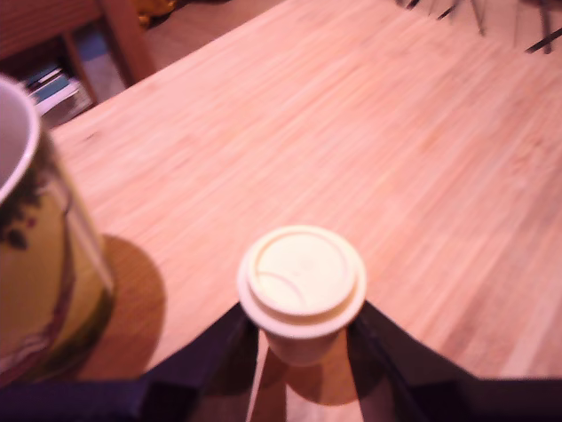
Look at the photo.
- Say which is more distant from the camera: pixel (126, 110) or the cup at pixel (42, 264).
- Pixel (126, 110)
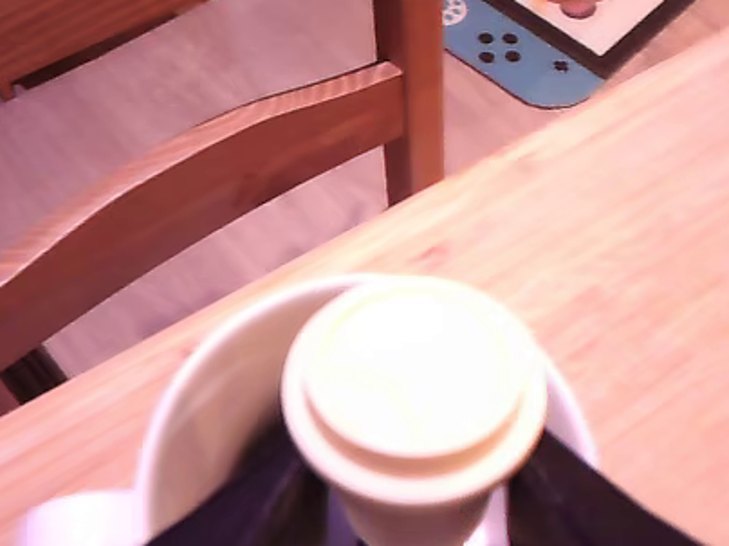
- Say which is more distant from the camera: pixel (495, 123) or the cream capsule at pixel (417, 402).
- Pixel (495, 123)
